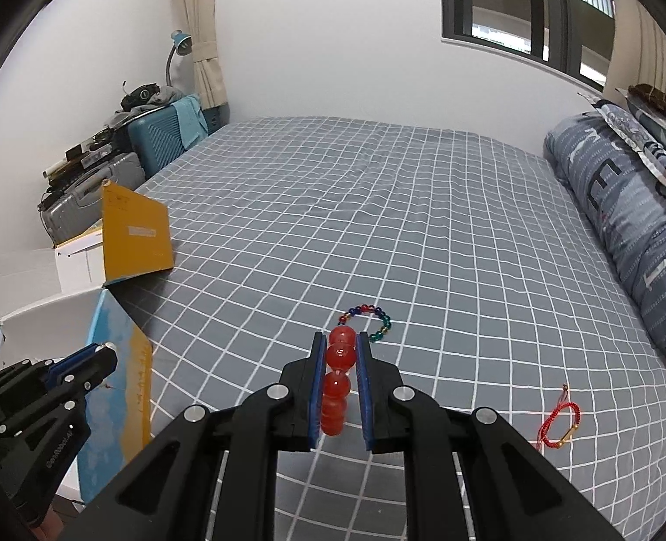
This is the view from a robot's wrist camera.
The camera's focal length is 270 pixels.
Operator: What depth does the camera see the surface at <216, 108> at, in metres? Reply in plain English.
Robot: The surface at <216, 108> is at a depth of 1.055 m.
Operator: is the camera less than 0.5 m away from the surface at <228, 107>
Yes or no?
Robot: No.
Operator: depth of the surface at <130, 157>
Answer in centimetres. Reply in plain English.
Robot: From where the picture was taken, the surface at <130, 157> is about 73.8 cm away.
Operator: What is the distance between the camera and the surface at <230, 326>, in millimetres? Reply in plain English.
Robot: Relative to the camera, the surface at <230, 326> sits at a depth of 338 mm.
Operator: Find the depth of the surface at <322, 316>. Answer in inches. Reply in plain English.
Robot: The z-distance from the camera to the surface at <322, 316> is 14.0 in.
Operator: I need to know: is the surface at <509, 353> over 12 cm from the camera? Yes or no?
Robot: Yes.
